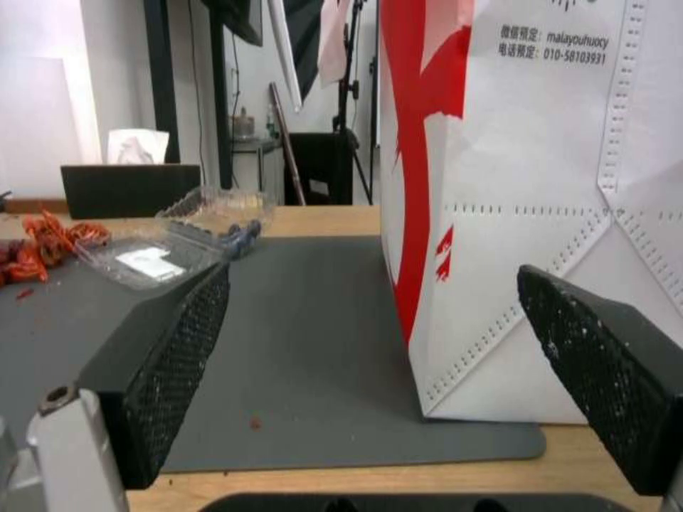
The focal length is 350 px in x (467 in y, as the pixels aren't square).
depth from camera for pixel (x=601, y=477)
16.7 centimetres
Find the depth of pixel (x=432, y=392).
19.0 centimetres
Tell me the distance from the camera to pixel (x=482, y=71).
15.5 centimetres
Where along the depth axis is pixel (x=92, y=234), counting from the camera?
49.1 centimetres
